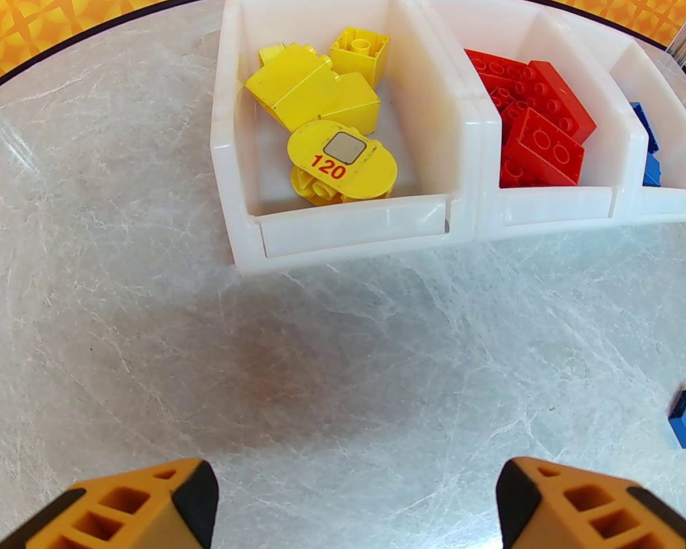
Is the surface at (282, 305) at a shallower depth than the surface at (282, 216)?

Nope

What's the z-distance of the surface at (431, 99) from the camera? (Unit: cm)

Around 18.8 centimeters

How far away from the viewer does the surface at (148, 71) sit? (Unit: cm)

Around 27.2 centimeters

How far from the camera would you say the surface at (364, 402) is? (Unit: cm)

Around 19.3 centimeters

dist the surface at (282, 216) to the surface at (271, 404)? (Unit: cm)

Around 9.5 centimeters

From where this photo was taken, how far away is the surface at (271, 404)? (Unit: cm)

Around 19.0 centimeters

Depth to the surface at (328, 450), please. (Unit: cm)

Around 18.3 centimeters

How much is the distance from the surface at (364, 402) to the surface at (431, 99)? (Unit: cm)

Around 16.4 centimeters

